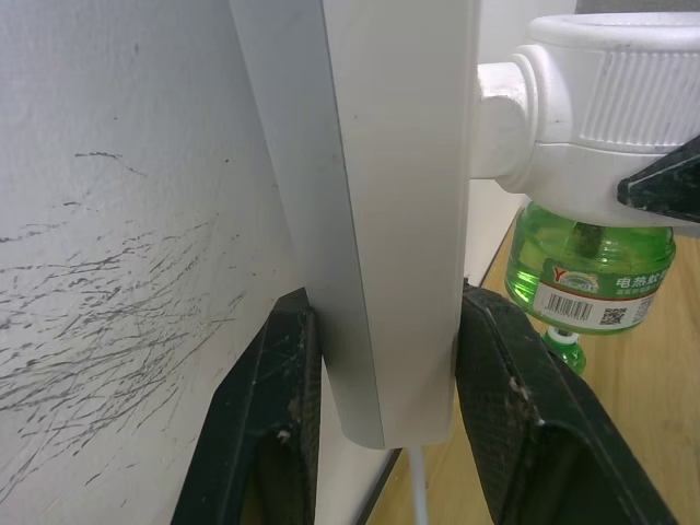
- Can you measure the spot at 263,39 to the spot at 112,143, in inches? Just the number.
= 2.0
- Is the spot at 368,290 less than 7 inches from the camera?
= yes
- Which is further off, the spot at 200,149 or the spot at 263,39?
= spot at 200,149
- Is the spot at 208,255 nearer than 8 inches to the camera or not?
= yes
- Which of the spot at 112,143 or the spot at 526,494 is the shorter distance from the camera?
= spot at 526,494
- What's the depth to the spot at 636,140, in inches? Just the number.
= 3.6
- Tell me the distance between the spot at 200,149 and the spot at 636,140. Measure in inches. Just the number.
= 4.0
